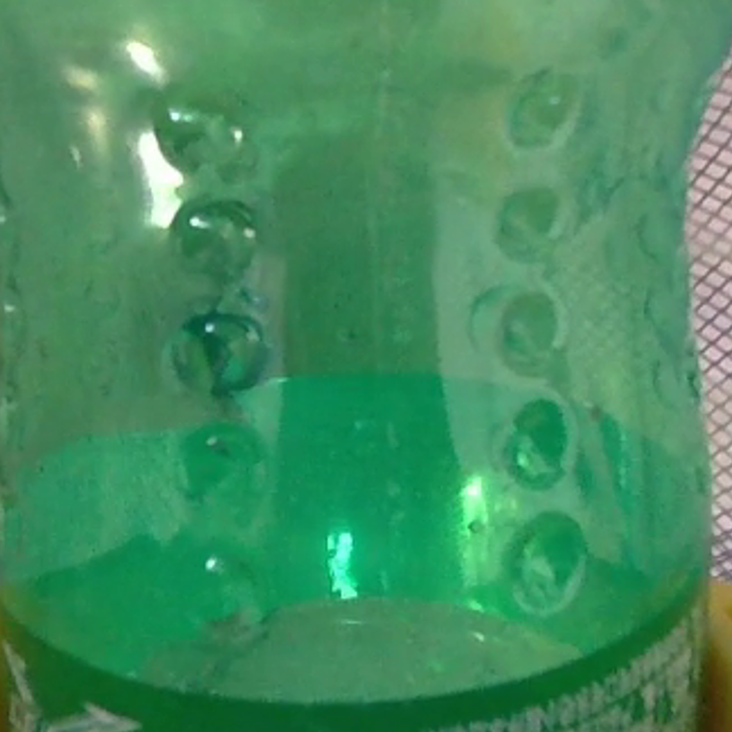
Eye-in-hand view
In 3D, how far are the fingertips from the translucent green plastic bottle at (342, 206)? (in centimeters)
Approximately 4.9 cm.

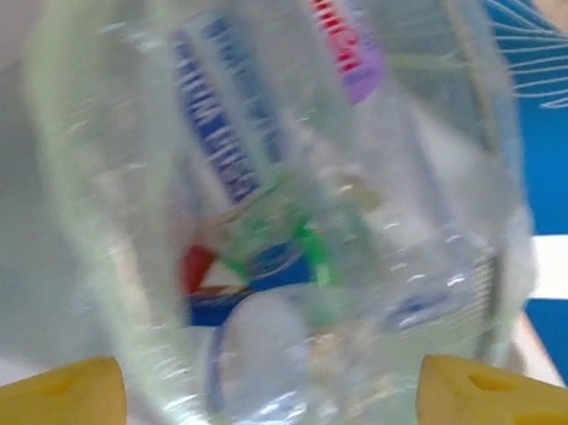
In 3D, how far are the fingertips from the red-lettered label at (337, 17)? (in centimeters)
Approximately 16.3 cm.

